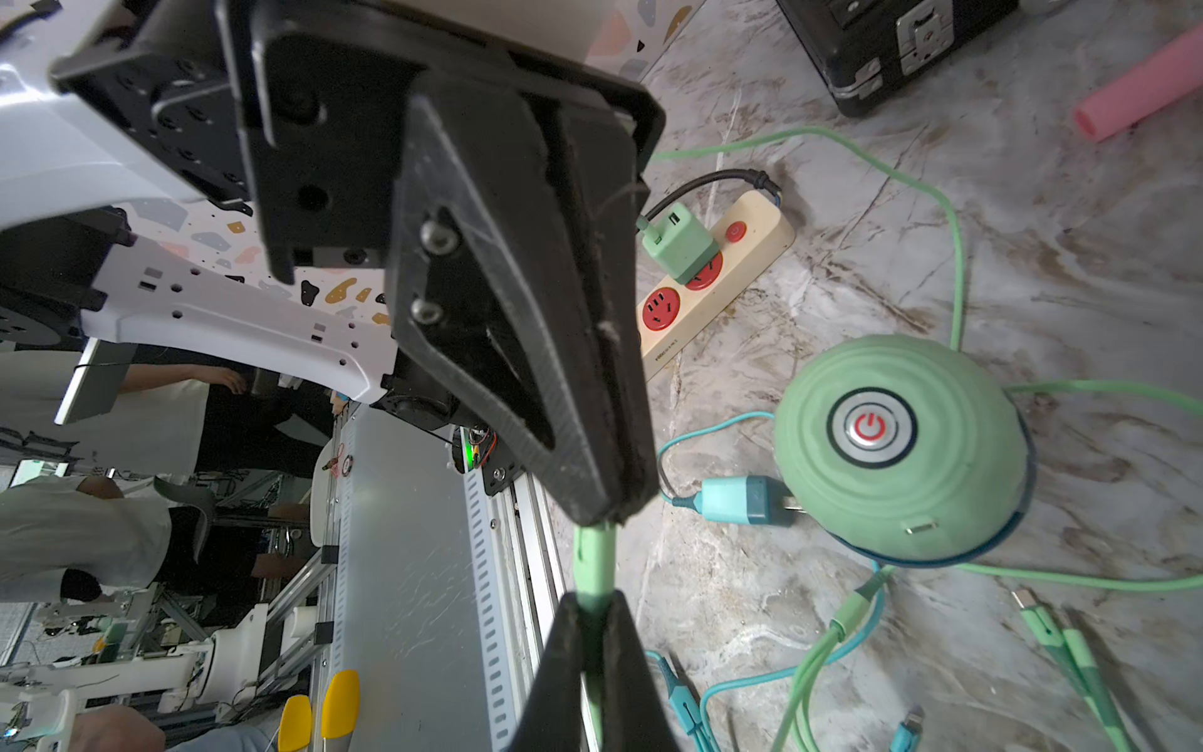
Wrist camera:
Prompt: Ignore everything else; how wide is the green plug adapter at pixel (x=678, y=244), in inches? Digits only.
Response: 1.9

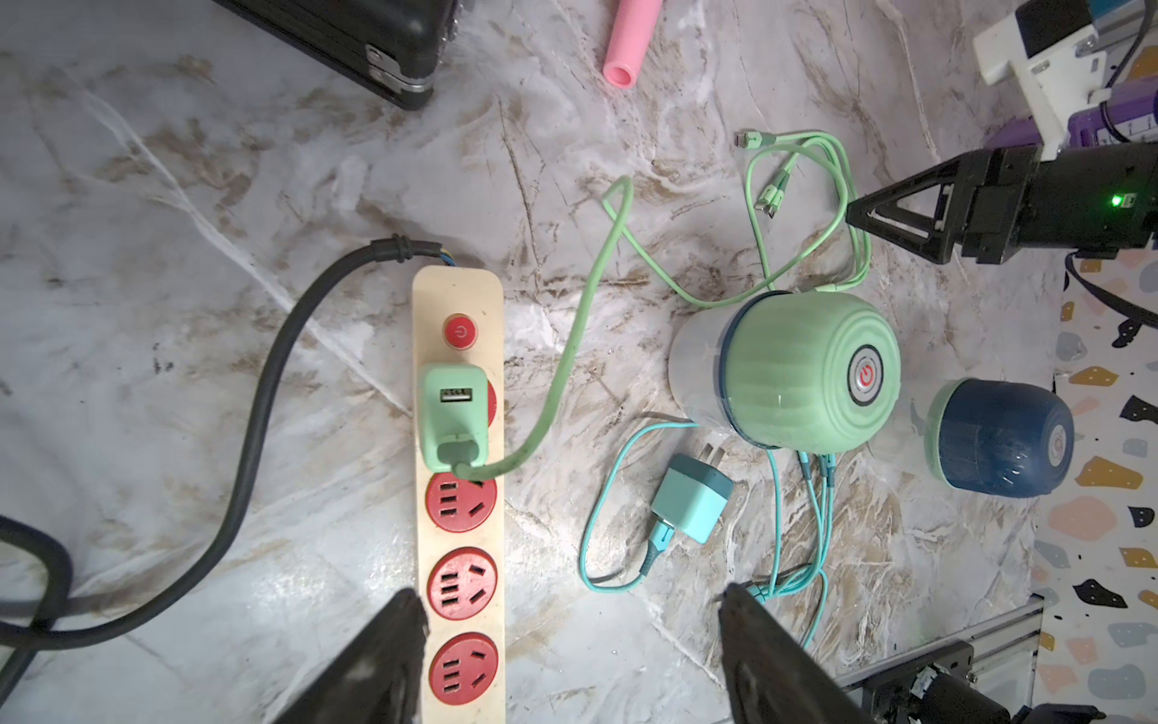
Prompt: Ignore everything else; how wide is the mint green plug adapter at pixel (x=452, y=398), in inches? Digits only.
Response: 1.1

